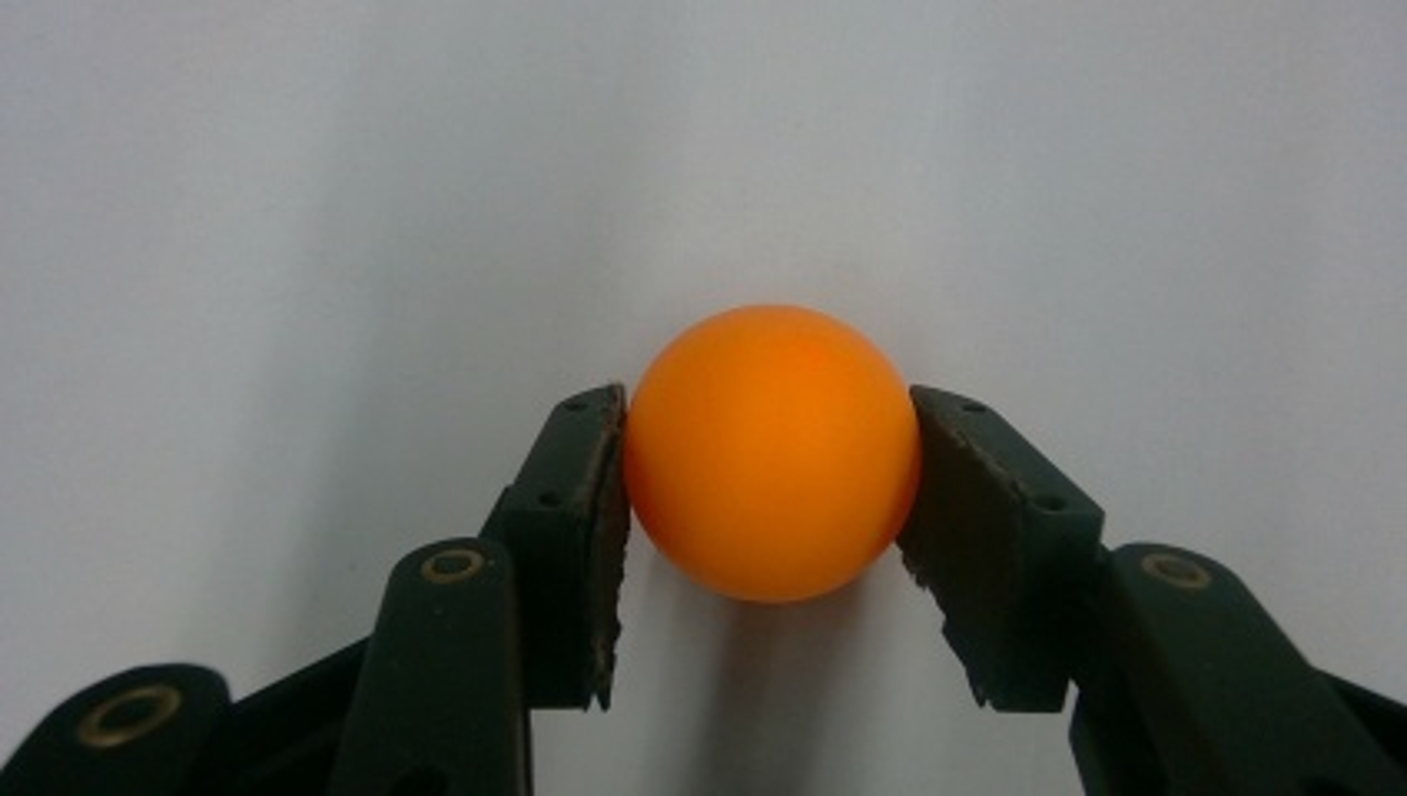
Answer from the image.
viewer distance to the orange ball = 75 millimetres
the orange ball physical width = 34 millimetres
